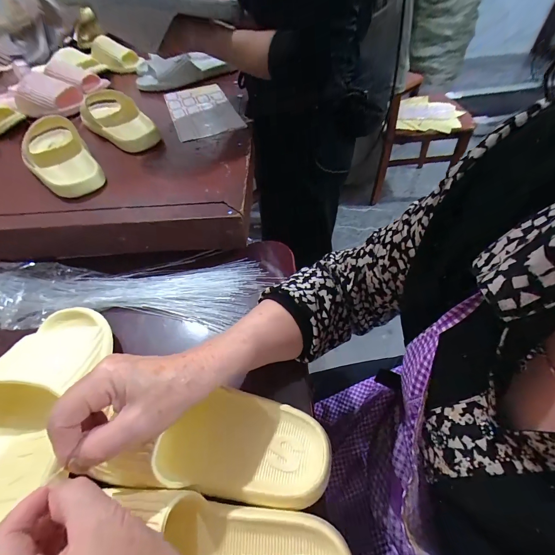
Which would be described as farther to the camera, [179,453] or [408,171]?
[408,171]

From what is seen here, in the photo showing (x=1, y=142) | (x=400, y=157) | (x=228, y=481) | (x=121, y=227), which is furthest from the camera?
(x=400, y=157)

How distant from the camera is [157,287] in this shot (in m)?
0.423

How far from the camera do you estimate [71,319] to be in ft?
1.220

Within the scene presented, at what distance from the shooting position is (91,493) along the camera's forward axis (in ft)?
0.615

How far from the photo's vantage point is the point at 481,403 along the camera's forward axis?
21.0cm

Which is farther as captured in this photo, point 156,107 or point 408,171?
point 408,171

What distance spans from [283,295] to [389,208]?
1.559 metres

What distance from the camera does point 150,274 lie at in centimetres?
44.7

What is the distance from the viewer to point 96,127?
0.578 metres

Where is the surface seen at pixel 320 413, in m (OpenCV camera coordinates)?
(0.079, 0.250, 0.538)

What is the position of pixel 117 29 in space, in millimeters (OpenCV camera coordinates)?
(-290, -449, 529)

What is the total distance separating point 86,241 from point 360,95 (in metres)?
0.543

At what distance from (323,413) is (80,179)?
22.28 inches

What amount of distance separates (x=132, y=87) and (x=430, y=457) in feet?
3.178

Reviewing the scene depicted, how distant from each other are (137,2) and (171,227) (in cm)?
29.5

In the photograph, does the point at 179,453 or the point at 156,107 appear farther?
the point at 156,107

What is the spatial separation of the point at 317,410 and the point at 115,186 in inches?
20.51

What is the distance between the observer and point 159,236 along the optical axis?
43.8 centimetres

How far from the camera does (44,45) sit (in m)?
0.955

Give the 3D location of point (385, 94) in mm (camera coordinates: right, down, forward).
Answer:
(220, -371, 595)

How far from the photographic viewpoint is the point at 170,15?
0.392 metres

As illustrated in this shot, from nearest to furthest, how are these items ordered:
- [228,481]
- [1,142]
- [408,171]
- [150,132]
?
[228,481]
[150,132]
[1,142]
[408,171]
